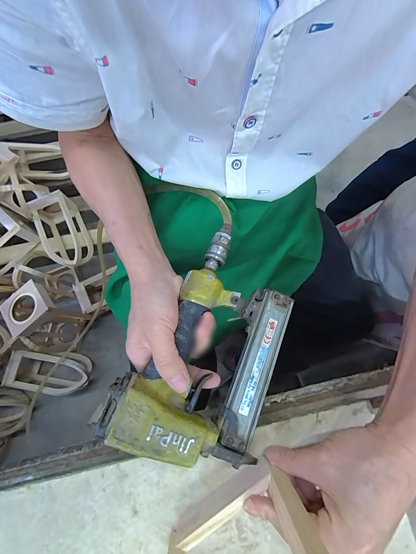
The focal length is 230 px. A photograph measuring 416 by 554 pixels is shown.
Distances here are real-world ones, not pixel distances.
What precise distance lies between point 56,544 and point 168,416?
0.174 metres

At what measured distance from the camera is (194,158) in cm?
27.6

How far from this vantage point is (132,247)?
23.5cm

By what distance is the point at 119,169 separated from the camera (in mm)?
273

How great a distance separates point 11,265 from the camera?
2.853 ft

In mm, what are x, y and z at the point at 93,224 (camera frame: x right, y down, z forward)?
(-516, -235, 1031)

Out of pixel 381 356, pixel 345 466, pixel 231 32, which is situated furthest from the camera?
pixel 381 356

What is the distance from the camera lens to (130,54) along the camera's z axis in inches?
6.54

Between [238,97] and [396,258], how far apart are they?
1.204ft

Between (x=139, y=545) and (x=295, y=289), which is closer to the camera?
(x=139, y=545)

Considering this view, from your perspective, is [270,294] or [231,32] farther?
[270,294]

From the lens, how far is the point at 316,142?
0.824ft

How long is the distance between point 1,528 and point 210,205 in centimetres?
40.3

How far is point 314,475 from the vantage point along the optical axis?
0.187 meters

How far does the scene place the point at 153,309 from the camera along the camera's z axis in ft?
0.666

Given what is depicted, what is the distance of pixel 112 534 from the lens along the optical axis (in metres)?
0.218

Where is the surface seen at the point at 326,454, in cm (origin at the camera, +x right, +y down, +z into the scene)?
(9.9, 14.8, 19.0)

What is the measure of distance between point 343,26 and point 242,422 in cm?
31.9

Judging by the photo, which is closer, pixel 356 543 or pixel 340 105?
pixel 356 543

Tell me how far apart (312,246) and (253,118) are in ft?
0.740

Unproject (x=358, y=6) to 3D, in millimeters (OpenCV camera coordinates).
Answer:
(94, -168, 142)

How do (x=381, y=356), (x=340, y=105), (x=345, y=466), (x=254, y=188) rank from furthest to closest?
(x=381, y=356), (x=254, y=188), (x=340, y=105), (x=345, y=466)

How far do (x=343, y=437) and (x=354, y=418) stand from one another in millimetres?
66
